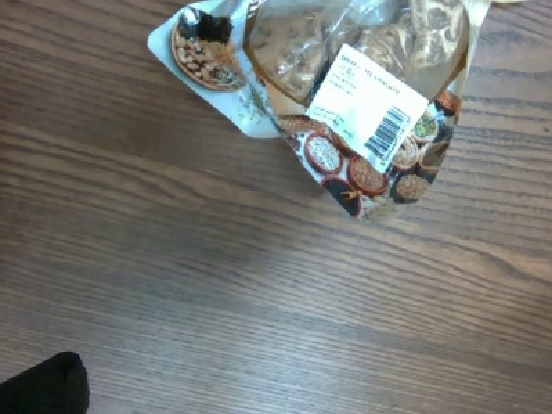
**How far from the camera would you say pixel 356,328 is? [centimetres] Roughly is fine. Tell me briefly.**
Estimated at 28 centimetres.

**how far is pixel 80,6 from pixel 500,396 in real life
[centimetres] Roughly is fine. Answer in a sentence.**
They're about 35 centimetres apart.

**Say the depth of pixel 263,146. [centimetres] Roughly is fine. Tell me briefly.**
Close to 26 centimetres.

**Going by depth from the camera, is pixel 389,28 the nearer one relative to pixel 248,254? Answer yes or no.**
Yes.

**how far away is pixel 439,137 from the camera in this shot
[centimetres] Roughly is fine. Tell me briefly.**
Around 21 centimetres.

